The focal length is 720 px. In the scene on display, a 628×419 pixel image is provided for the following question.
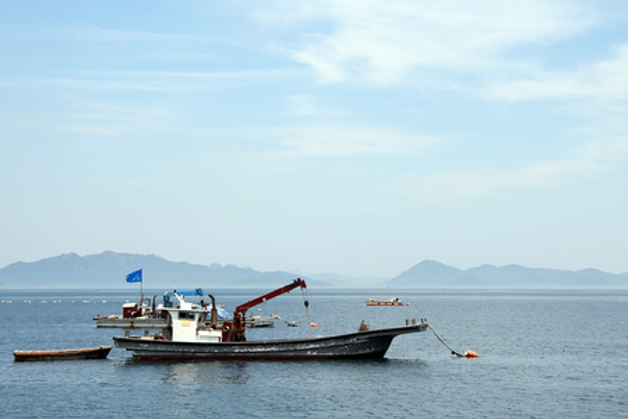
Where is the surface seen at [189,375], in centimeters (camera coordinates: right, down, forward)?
(-1108, 1486, 6606)

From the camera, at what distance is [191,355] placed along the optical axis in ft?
241

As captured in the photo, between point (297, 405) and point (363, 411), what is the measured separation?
4930 mm

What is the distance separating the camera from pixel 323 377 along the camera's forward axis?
62094 mm

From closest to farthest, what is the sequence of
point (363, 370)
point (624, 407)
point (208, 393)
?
point (624, 407)
point (208, 393)
point (363, 370)

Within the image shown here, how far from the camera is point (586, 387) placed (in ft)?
184

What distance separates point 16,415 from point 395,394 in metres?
25.9

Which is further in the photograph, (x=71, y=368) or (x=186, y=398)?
(x=71, y=368)

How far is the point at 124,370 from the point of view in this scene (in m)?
70.0

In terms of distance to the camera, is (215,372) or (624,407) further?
(215,372)

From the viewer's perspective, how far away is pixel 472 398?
171 feet

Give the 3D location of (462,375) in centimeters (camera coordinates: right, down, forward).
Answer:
(1351, 1507, 6474)

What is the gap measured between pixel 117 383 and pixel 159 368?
961cm

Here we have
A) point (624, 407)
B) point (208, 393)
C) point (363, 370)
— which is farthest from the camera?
point (363, 370)

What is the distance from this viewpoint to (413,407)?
49187mm

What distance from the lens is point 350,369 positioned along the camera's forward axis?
67176 mm

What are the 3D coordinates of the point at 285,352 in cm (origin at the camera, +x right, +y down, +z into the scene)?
(-278, 1440, 7305)

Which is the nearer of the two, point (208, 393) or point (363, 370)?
point (208, 393)

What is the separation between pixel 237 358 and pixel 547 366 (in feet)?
100

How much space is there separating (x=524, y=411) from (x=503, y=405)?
7.42ft

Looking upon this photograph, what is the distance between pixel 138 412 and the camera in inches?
1952

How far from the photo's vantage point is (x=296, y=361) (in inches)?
2863

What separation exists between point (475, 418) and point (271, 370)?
86.0 ft
